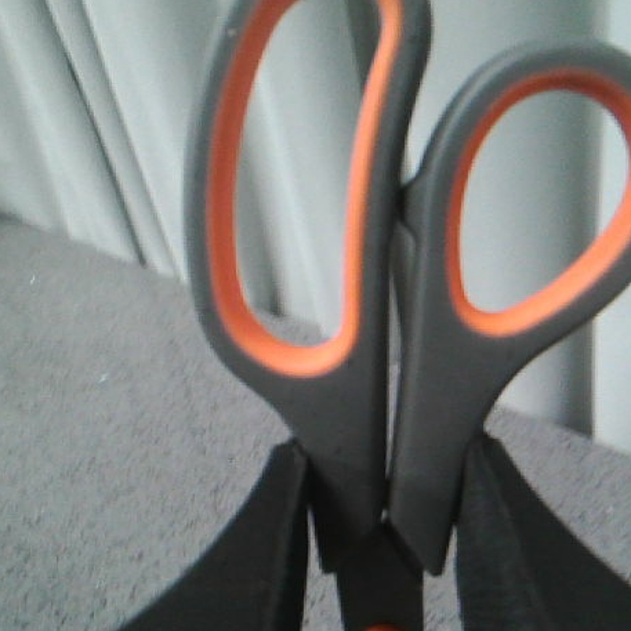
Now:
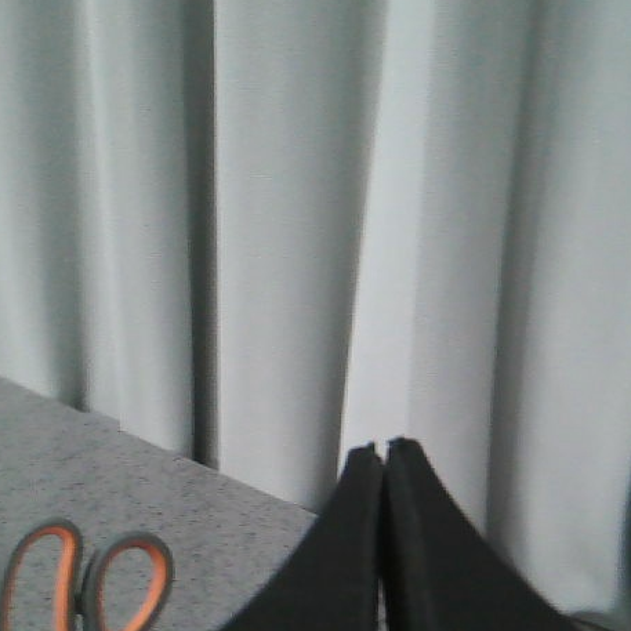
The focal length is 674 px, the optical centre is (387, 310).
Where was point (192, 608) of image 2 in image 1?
hidden
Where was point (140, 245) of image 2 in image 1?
[312, 108]
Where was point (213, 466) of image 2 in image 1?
hidden
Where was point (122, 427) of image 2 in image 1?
[318, 334]
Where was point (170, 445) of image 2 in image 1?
hidden
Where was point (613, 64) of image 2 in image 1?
out of view
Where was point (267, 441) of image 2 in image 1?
hidden
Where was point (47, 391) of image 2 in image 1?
hidden
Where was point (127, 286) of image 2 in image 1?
[304, 165]
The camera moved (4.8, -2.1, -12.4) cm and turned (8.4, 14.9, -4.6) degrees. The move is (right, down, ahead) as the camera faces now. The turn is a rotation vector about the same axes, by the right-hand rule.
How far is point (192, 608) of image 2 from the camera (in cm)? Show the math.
In image 1: hidden, so can't triangulate
Depth by eye ≈ 46.4 cm
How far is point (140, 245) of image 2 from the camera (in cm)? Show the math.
In image 1: (312, 108)
Lens distortion: small
Corrected for the turn = (312, 108) rotated by (-8.4, -14.9, 4.6) degrees = (144, 191)
Parallax in y = 191 - 245 = -54 px
Pixels from centre = 191 - 310 = -119 px
Depth = (focal length × move down - pixels from centre × move ahead) / parallax = (674 × (-2.1) - (-119) × (-12.4)) / (-54) = (-1415.4 - 1475.6) / (-54) = -2891 / (-54) = 53.5 cm
